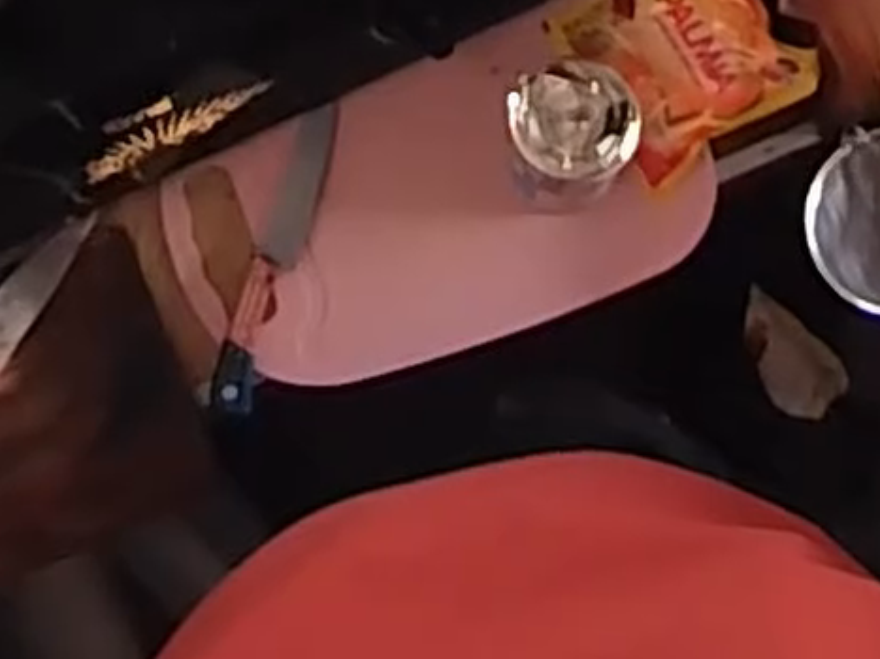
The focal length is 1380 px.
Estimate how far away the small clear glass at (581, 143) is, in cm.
83.9
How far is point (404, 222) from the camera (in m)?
0.871
